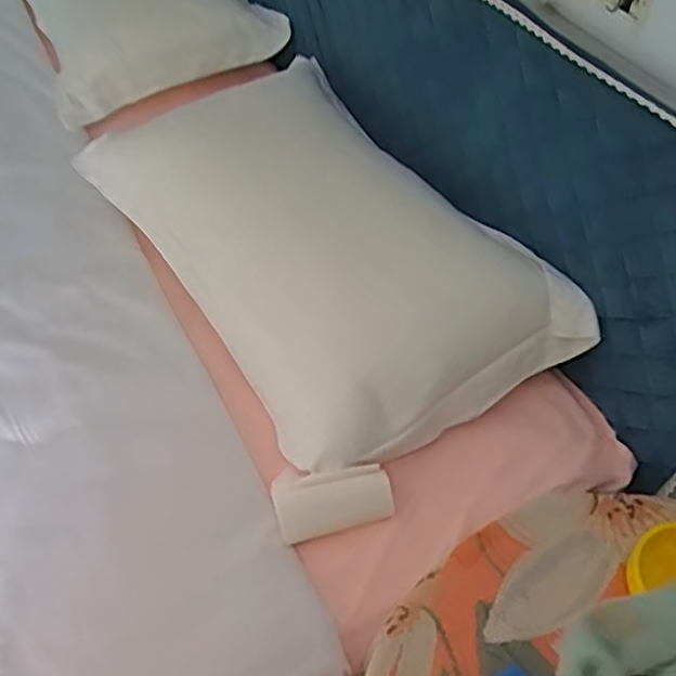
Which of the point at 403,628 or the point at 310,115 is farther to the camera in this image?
the point at 310,115

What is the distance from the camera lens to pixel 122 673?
2.175ft

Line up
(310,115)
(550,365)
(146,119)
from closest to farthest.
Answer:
(550,365) → (310,115) → (146,119)

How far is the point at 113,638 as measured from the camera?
681 mm

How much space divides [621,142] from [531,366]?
27.0 cm

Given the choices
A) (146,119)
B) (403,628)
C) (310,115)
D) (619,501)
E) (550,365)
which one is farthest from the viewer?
(146,119)

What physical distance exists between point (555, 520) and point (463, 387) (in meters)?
0.174

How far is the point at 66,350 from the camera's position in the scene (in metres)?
0.900

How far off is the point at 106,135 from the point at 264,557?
2.410ft

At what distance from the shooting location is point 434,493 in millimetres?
801

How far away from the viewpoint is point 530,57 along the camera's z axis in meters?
0.800

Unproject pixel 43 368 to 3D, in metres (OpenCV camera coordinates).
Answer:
(-0.376, 0.040, 0.895)

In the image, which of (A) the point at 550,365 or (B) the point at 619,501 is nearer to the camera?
(B) the point at 619,501

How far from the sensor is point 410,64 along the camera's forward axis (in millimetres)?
1010

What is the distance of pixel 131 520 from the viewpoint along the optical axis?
0.757 m

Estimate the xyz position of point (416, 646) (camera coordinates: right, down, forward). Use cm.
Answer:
(7.5, 29.4, 66.7)

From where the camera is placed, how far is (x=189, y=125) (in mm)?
1156

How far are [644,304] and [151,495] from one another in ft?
1.906

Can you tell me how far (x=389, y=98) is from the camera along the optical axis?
1.078 metres

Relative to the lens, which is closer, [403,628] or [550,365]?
[403,628]

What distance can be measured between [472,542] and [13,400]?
0.581 metres

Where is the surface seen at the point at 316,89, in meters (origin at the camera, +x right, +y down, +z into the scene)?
(-0.035, -0.406, 1.143)

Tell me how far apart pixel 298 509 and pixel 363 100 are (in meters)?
0.695
